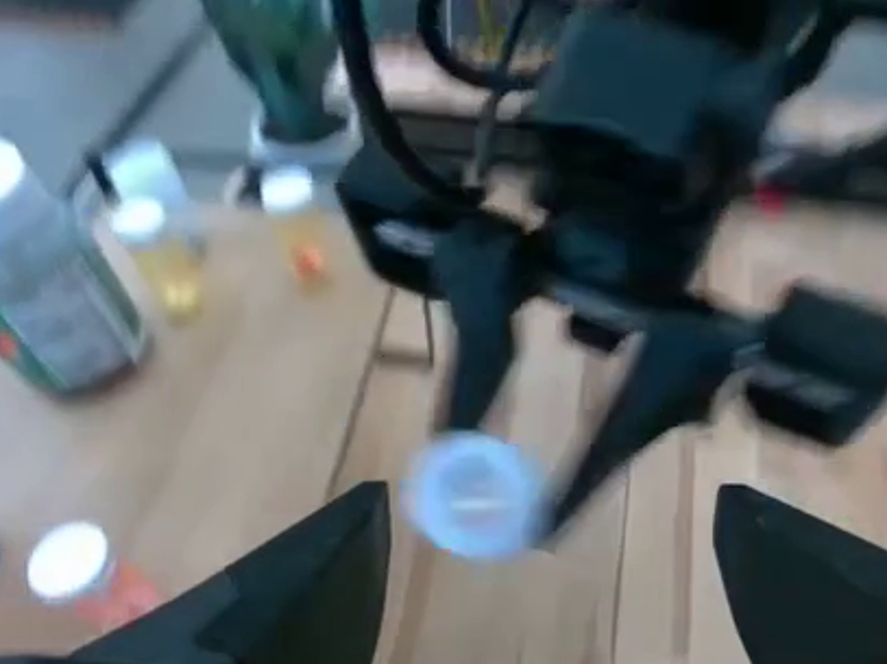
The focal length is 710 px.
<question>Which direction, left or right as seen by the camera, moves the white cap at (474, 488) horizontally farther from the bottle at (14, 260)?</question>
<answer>Right</answer>
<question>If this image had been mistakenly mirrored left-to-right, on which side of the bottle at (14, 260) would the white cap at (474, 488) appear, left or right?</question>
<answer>Left</answer>
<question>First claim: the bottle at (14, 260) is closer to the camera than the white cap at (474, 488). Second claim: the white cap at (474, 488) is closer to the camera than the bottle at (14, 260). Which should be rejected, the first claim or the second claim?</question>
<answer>The first claim</answer>
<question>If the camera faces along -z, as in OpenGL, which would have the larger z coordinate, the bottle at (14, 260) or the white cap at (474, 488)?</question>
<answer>The white cap</answer>
